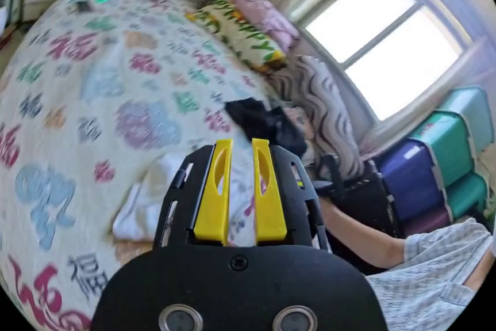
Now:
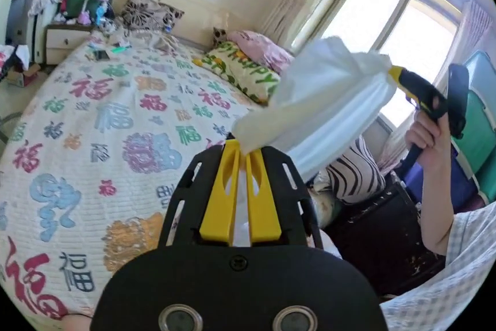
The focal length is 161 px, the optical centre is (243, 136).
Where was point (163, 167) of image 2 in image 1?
[163, 142]
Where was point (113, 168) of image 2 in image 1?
[107, 147]
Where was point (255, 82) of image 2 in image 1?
[250, 47]
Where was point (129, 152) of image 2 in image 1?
[123, 126]
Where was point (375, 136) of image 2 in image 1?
[358, 122]
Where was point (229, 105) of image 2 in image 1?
[224, 70]
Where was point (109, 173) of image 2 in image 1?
[103, 153]
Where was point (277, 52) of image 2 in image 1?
[278, 20]
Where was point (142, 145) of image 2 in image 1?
[137, 116]
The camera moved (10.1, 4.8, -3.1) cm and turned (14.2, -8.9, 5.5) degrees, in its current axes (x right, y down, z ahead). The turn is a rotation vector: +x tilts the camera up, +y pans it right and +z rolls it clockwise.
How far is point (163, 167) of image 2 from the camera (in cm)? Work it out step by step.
Match in image 1: (163, 142)
Lens distortion: too large to triangulate
Estimated depth ≈ 48.6 cm
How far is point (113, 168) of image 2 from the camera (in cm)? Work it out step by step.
Match in image 1: (107, 147)
Lens distortion: too large to triangulate
Estimated depth ≈ 37.6 cm
